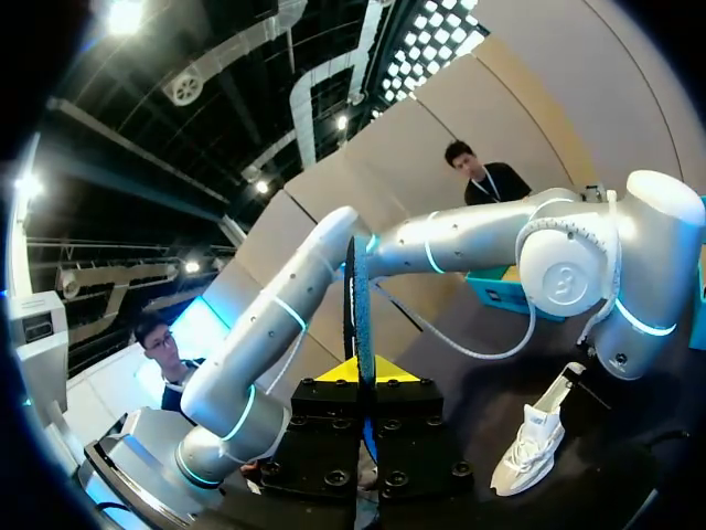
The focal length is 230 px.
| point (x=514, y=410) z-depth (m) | 0.4 |
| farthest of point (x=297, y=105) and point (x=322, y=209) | point (x=297, y=105) |
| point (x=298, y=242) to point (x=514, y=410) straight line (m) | 1.6 |
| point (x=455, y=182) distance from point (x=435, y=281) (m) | 0.9 |
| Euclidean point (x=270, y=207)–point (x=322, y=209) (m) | 0.4 |
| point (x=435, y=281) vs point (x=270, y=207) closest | point (x=270, y=207) |
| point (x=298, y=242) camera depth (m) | 1.7 |
